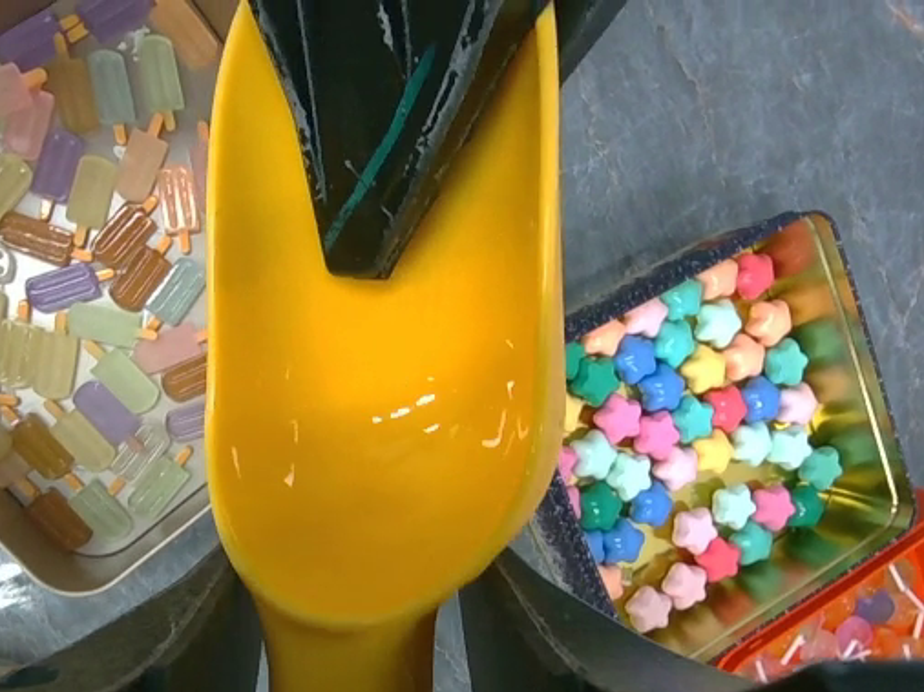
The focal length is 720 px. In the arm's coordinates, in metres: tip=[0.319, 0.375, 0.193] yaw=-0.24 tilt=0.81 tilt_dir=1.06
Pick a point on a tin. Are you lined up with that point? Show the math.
Tin: at (50, 572)
Where the gripper would land if it went straight down: (363, 539)
Offset right in the image ≈ -0.083 m
Offset up in the image ≈ -0.037 m
Image right, in the arm's axes = (cos(yaw), sin(yaw)) = (cos(-0.24), sin(-0.24)) = (0.971, -0.238)
Image up, in the arm's axes = (-sin(yaw), cos(yaw)) = (0.238, 0.971)
Move = offset right · image right + offset up · image up = -0.083 · (0.971, -0.238) + (-0.037) · (0.238, 0.971) = (-0.089, -0.016) m
Goal = tip + move = (0.319, 0.375) + (-0.089, -0.016) = (0.230, 0.359) m
Distance to move = √((-0.089)² + (-0.016)²) = 0.090 m
Lined up (within 0.02 m)? 0.090 ≥ 0.02, so no
